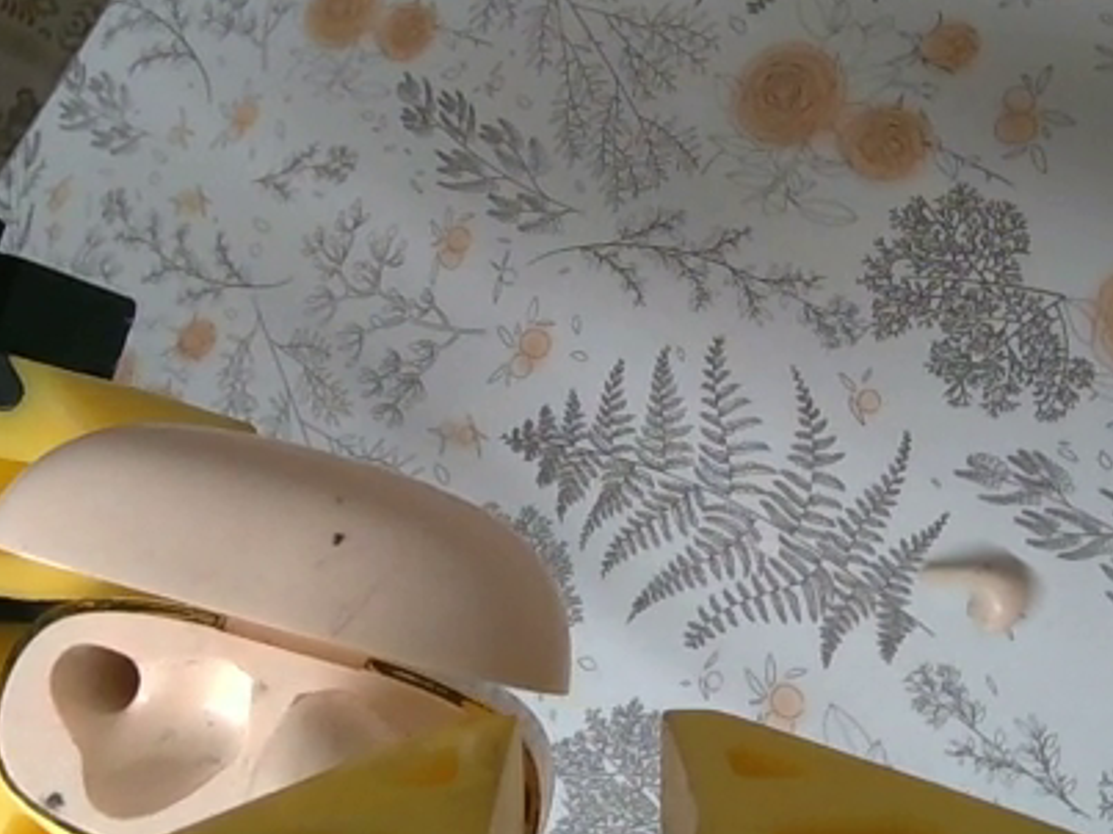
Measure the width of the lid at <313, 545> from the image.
1.5 centimetres.

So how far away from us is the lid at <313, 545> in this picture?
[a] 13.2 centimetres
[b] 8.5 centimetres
b

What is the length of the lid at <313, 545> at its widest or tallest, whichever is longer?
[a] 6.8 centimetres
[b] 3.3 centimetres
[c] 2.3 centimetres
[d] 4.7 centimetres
d

